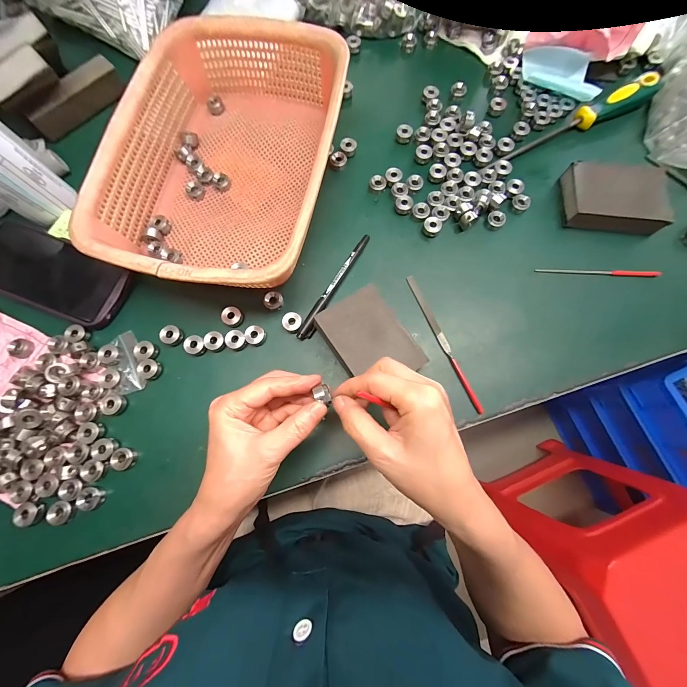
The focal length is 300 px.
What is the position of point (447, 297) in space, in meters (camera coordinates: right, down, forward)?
(0.113, -0.050, 0.324)

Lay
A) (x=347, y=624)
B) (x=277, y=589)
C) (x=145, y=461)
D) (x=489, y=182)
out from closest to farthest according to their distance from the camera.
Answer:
(x=347, y=624)
(x=277, y=589)
(x=145, y=461)
(x=489, y=182)

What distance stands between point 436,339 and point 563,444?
0.97m

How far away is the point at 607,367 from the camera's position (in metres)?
0.30

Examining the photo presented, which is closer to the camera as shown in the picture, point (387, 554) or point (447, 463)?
point (447, 463)

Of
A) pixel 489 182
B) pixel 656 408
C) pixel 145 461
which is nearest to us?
pixel 145 461

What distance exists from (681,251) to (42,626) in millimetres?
884

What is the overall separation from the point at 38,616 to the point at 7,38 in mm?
675

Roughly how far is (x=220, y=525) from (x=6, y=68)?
20.06 inches

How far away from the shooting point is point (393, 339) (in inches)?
11.12

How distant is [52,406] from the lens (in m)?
0.28

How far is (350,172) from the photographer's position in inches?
14.44

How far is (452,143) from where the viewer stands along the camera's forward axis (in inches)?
14.19

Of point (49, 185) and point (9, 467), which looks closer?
point (9, 467)

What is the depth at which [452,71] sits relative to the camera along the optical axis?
16.76 inches

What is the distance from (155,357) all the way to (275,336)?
123 mm

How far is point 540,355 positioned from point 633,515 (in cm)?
55.6

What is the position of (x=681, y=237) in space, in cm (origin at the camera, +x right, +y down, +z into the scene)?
(37.6, -11.8, 33.1)

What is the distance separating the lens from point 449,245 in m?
0.34

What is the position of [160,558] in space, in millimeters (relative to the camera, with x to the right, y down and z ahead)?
(-131, 154, 213)

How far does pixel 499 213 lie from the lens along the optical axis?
33.1 cm

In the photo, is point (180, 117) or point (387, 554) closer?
point (387, 554)

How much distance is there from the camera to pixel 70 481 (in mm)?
271
